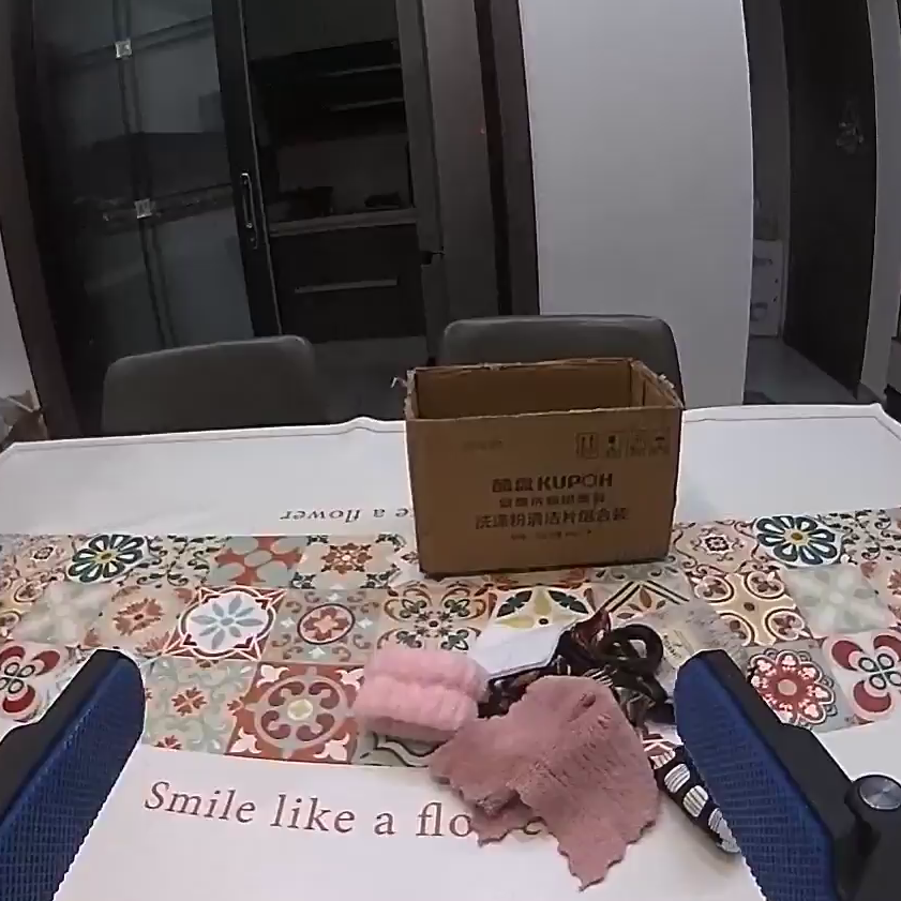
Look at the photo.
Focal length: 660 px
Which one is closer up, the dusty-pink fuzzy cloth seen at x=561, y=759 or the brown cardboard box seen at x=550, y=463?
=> The dusty-pink fuzzy cloth
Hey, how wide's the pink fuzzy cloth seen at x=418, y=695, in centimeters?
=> 7.5 centimeters
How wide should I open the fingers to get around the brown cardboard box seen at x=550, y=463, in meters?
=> 0.226 meters
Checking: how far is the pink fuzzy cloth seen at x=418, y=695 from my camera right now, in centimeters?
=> 39.9 centimeters
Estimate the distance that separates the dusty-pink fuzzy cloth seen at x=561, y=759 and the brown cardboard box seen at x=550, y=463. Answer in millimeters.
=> 255 millimeters
